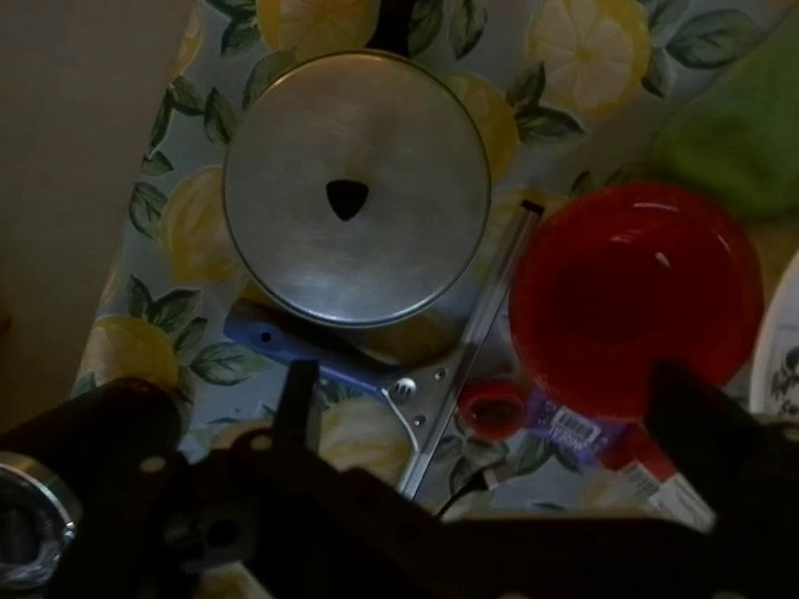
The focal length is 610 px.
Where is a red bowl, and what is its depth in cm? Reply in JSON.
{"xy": [635, 300], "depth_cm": 40.6}
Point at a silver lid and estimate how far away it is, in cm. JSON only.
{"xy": [369, 258], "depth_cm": 31.8}
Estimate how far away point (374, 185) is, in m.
0.315
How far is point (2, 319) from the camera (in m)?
1.305
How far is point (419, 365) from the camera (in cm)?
42.2
